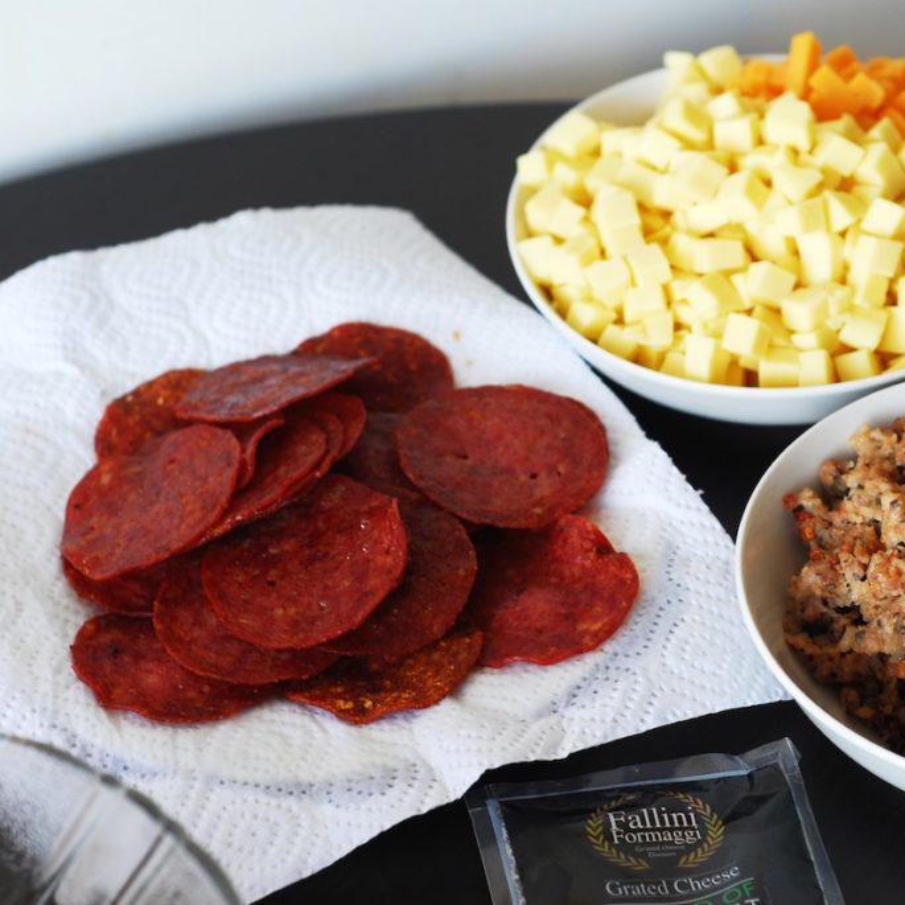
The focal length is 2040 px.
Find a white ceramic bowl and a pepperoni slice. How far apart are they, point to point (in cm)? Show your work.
White ceramic bowl: pixel (829, 398), depth ≈ 68.3 cm
Pepperoni slice: pixel (504, 453), depth ≈ 69.4 cm
Gap across the image ≈ 11.1 cm
Depth gap = 69.4 − 68.3 = 1.1 cm
Total distance = √(gap across the image² + depth gap²) = √(11.1² + 1.1²) = 11.2 cm
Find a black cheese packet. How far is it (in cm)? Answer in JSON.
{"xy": [658, 836], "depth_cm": 59.9}
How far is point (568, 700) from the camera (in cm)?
63.6
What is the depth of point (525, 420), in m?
0.704
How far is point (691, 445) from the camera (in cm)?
72.2
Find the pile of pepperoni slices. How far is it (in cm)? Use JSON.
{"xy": [337, 534], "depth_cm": 65.0}
